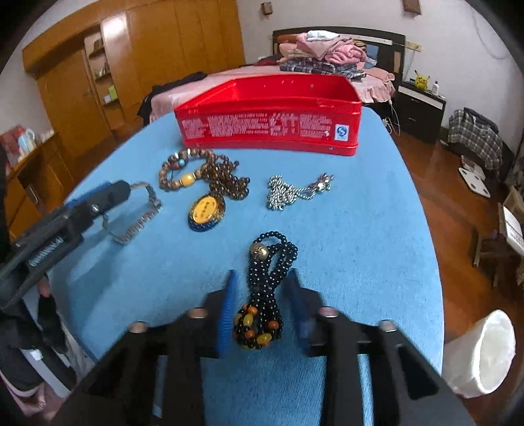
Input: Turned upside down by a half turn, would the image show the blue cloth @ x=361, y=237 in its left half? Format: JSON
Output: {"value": "yes"}
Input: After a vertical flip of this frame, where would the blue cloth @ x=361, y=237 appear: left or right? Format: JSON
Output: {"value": "right"}
